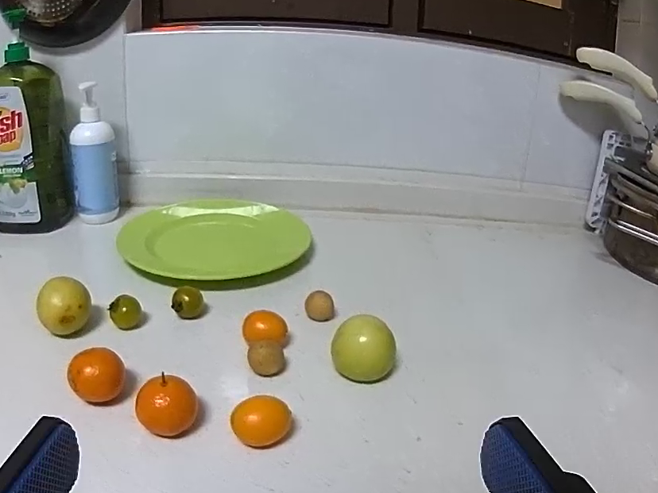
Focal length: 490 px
Sorting detections by x descending, would the yellow-green fruit @ 63,306 come after or before an object sitting exactly at the image centre? after
Suppose a detector swapped the horizontal pixel positions of the green apple and the yellow-green fruit @ 63,306, with x growing rightward. Would the x-value it gives the green apple be too small or too large? too small
